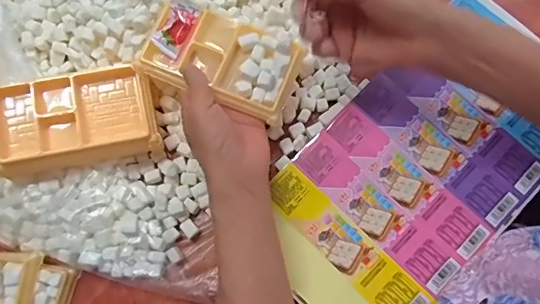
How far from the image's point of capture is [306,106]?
0.43 m

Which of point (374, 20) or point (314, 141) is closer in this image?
point (374, 20)

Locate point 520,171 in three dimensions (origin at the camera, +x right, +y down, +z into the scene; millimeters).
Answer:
(226, 18, 410)

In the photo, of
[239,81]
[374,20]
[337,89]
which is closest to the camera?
[374,20]

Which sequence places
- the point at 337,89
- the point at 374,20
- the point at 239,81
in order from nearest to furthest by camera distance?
the point at 374,20
the point at 239,81
the point at 337,89

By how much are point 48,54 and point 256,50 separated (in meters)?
0.23

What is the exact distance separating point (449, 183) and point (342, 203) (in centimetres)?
9.8

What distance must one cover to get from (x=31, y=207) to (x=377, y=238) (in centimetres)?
31.0

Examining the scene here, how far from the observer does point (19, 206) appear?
1.298 feet

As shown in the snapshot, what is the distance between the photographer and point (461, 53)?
1.062 feet

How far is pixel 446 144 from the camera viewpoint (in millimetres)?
414

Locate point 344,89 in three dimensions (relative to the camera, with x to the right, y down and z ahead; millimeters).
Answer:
(72, -61, 431)

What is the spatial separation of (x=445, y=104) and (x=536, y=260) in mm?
157

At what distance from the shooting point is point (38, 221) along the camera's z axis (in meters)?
0.39

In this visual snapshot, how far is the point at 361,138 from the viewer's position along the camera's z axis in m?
0.41

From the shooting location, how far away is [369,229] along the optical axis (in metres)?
0.40

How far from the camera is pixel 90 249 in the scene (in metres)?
0.39

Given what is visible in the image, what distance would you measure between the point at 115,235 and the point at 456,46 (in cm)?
32.1

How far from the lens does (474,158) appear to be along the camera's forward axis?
412 millimetres

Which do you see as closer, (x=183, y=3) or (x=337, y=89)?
(x=183, y=3)

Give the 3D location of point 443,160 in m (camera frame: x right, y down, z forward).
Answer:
(0.158, 0.008, 0.411)

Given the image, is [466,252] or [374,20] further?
[466,252]

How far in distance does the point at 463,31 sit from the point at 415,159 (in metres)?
0.13
